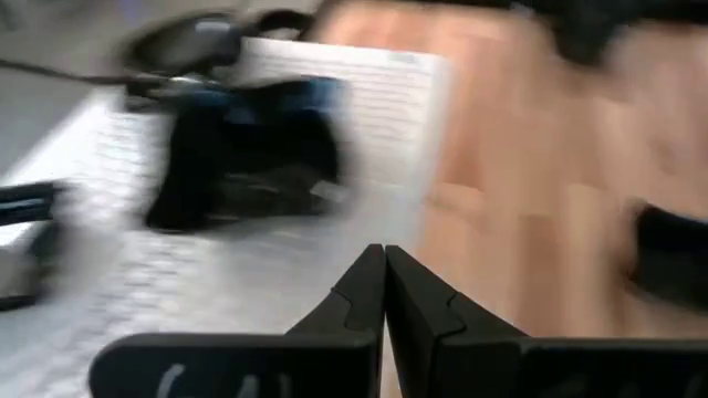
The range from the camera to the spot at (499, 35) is 54 cm.
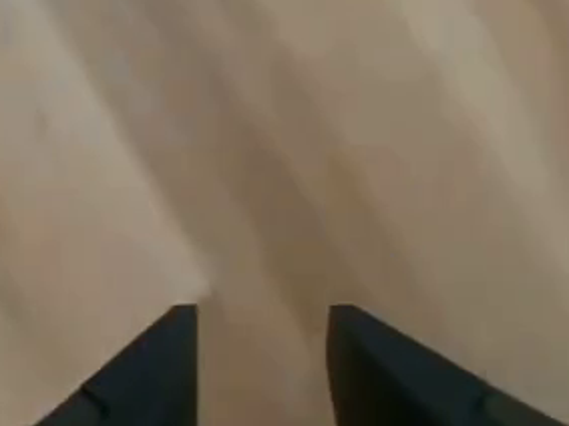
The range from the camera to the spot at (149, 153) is 21 cm.
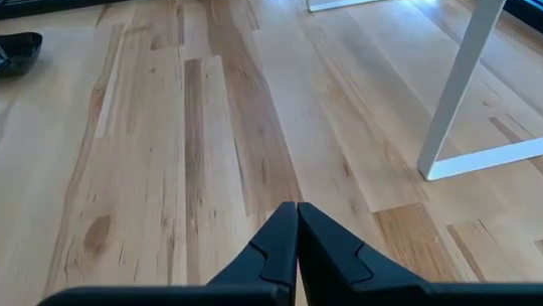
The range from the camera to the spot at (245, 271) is 6 cm.
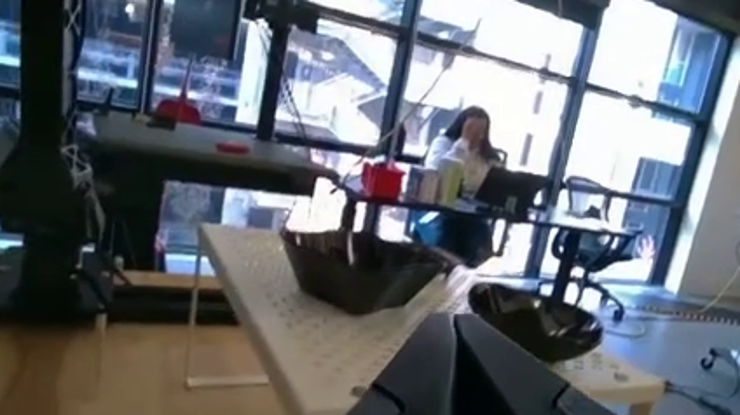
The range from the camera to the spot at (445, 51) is 362 cm.
